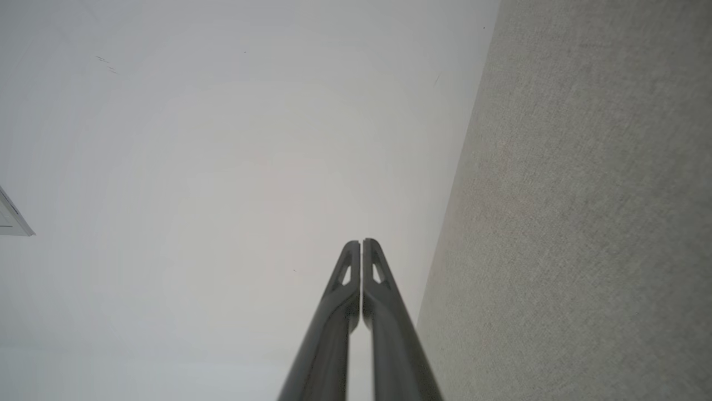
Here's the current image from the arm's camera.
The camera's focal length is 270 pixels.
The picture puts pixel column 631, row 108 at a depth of 136 mm.
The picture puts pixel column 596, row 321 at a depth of 154 mm.
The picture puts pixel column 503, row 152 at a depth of 258 mm.
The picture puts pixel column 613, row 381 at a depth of 143 mm.
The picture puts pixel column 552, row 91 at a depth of 195 mm.
